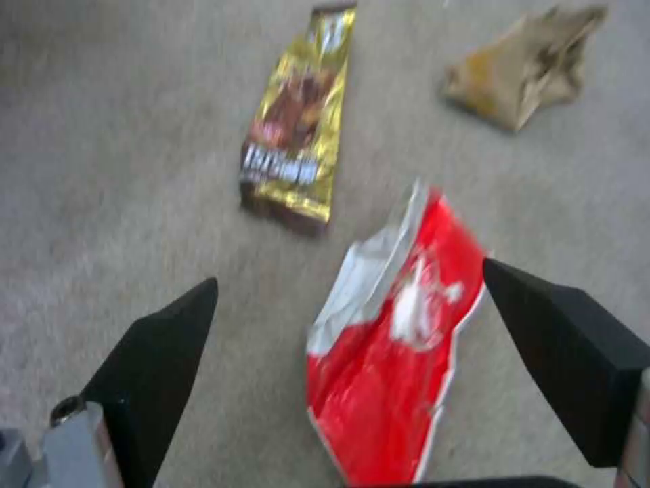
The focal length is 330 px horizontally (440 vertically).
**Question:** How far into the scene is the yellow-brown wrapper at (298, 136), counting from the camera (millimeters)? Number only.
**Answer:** 283

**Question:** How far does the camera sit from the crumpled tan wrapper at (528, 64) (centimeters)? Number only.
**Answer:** 35.2

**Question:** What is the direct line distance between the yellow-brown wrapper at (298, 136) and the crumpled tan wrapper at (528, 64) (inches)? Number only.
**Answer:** 10.2

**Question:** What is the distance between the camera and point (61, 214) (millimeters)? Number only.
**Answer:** 230

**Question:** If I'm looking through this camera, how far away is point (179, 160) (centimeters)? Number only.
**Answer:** 26.7

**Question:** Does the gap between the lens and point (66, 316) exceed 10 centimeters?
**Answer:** yes

